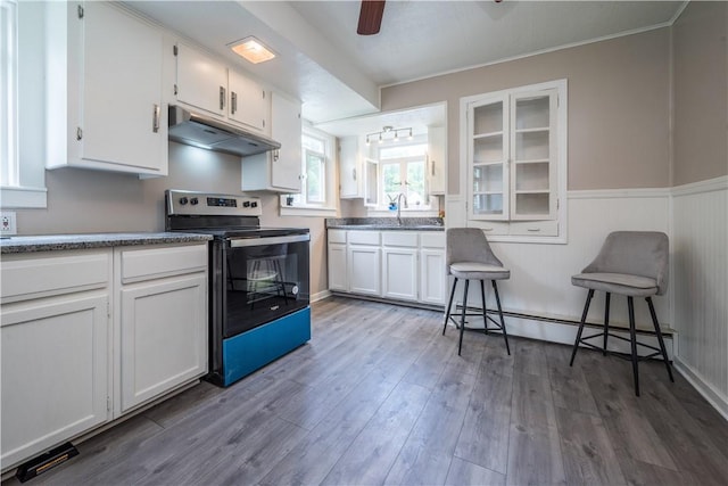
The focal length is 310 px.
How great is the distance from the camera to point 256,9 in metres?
1.84

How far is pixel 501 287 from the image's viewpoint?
281 centimetres

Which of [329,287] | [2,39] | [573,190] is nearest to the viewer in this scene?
[2,39]

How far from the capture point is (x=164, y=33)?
74.0 inches

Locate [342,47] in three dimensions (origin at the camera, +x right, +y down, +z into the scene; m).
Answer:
(-0.17, -1.62, 2.58)

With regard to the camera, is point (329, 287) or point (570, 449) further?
point (329, 287)

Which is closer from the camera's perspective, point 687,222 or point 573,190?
point 687,222

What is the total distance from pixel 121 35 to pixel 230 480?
221 cm

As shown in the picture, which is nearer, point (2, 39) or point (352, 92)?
point (2, 39)

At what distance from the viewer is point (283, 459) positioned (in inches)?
50.4

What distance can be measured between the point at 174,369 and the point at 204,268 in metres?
0.55

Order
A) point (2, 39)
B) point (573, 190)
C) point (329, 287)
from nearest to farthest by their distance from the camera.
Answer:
point (2, 39), point (573, 190), point (329, 287)

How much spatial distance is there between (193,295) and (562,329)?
2706 mm

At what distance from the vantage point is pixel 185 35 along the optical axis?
199cm

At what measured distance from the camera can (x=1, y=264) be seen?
1081mm

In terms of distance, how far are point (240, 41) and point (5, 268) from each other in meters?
1.77

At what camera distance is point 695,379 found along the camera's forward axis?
185cm

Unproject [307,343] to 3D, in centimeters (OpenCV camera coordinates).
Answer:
(-45, 80, 250)

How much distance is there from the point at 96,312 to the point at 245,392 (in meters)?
0.86

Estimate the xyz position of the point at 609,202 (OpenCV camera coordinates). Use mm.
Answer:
(1901, -318, 2414)

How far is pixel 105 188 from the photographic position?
6.00 ft

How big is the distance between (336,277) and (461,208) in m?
1.78

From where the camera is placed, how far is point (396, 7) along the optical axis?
210cm
